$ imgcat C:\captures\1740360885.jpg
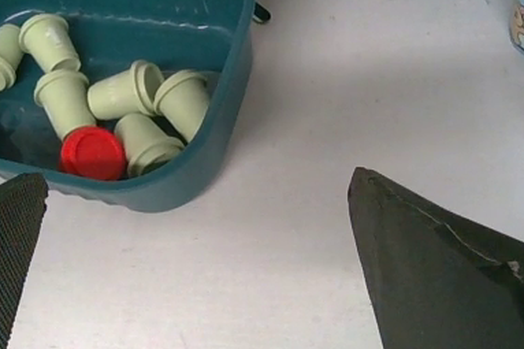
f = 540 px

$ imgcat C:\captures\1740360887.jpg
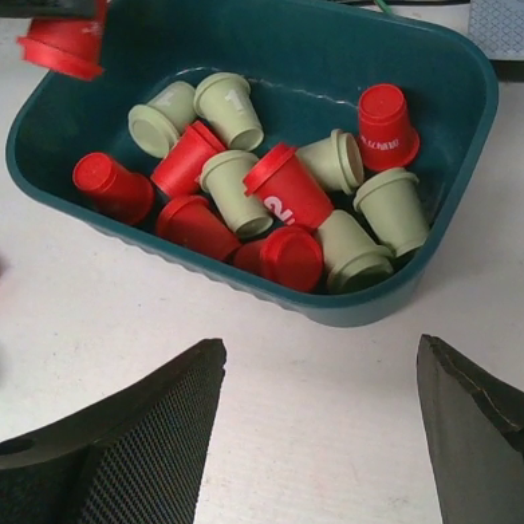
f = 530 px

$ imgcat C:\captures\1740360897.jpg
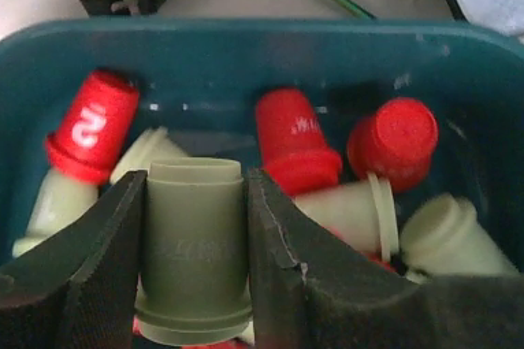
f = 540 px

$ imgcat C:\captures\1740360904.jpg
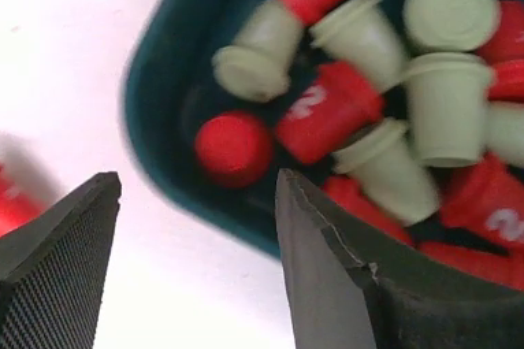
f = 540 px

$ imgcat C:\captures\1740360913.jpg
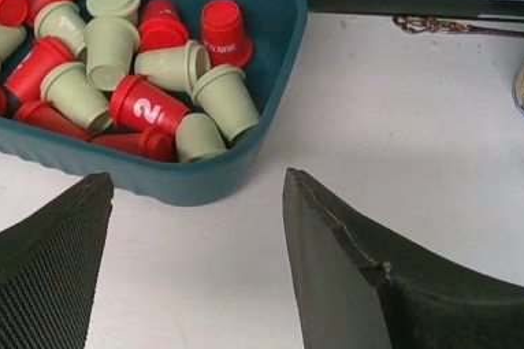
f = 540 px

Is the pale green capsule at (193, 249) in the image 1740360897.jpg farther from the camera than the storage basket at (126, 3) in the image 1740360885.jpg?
No.
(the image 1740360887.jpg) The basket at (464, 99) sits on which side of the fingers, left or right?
Right.
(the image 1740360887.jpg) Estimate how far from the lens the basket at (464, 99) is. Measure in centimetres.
Roughly 27.7 cm.
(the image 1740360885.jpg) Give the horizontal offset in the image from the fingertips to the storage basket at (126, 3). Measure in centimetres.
4.6 cm left.
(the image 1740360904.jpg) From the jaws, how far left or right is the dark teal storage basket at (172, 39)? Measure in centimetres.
0.5 cm left.
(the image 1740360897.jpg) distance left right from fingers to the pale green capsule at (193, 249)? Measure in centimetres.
0.5 cm right.
